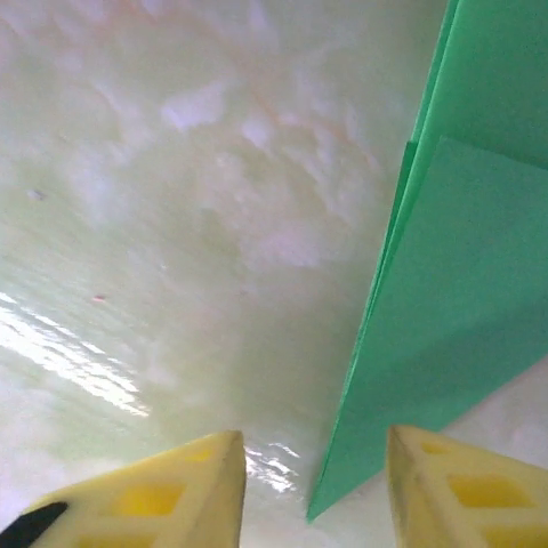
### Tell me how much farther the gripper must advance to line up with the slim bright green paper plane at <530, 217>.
3.5 cm

